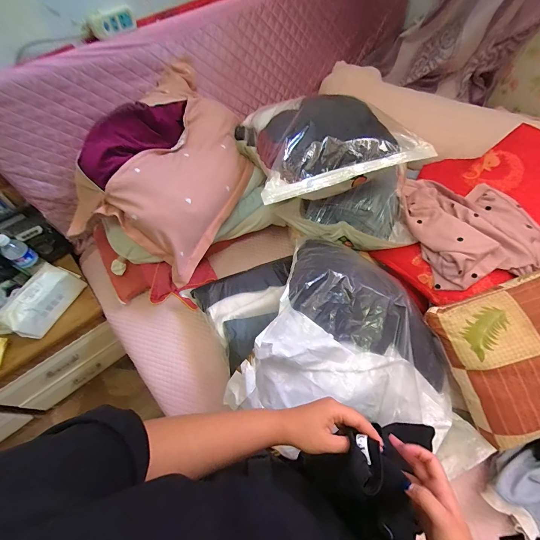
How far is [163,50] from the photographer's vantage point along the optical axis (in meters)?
0.830

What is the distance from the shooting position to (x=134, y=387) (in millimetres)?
1255

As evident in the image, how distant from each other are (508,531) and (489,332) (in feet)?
1.461

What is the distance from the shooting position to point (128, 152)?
0.737 metres

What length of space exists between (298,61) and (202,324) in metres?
1.060

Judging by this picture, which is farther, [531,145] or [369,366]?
[531,145]

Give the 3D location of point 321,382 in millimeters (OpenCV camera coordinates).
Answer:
(110, 241, 616)

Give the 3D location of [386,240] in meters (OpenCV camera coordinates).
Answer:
(0.351, -0.089, 0.867)

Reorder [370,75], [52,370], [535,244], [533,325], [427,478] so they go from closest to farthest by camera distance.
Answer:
1. [427,478]
2. [533,325]
3. [535,244]
4. [52,370]
5. [370,75]

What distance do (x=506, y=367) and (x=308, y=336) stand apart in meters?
0.416

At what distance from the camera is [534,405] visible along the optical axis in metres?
0.597

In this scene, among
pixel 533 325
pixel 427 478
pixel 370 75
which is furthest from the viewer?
pixel 370 75

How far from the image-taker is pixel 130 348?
35.20 inches

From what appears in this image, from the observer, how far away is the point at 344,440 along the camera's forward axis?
35.8cm

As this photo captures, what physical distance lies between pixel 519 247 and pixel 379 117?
1.600 ft

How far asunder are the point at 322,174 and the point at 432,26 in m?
0.931

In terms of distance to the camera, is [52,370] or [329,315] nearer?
[329,315]

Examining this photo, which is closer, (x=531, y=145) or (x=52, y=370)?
(x=531, y=145)

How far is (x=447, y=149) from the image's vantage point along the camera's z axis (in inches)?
41.36

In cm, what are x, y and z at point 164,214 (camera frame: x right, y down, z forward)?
(-27.7, -14.7, 75.8)

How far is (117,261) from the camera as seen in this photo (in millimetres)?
877

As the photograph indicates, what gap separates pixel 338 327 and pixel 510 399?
0.383 m

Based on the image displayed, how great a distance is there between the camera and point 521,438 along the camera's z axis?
608 millimetres
